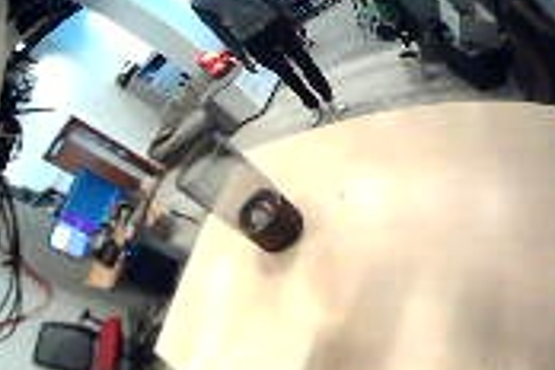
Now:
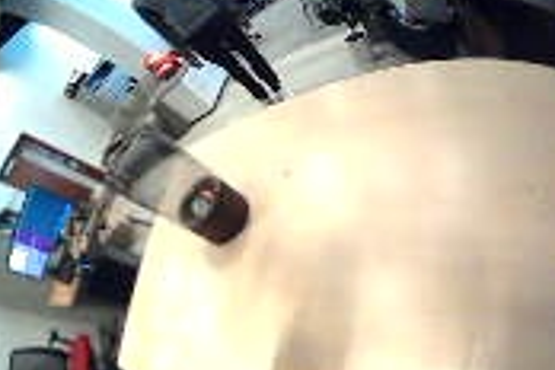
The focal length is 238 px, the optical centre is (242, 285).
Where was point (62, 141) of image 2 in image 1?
[111, 129]
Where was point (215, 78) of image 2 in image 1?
[267, 80]
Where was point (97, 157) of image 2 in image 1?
[143, 148]
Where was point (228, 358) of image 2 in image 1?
[266, 357]
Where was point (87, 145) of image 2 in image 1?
[136, 135]
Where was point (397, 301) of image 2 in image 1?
[427, 325]
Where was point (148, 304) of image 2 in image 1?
[195, 298]
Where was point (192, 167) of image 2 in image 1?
[251, 175]
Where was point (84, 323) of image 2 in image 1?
[117, 306]
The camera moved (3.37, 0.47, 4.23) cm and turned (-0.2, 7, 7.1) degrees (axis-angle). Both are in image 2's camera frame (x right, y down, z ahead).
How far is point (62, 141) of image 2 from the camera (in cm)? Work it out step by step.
Same point in image 1: (111, 129)
Lens distortion: too large to triangulate
Depth ≈ 282.7 cm
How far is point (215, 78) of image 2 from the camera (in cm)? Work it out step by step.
Same point in image 1: (267, 80)
Lens distortion: too large to triangulate
Depth ≈ 228.4 cm
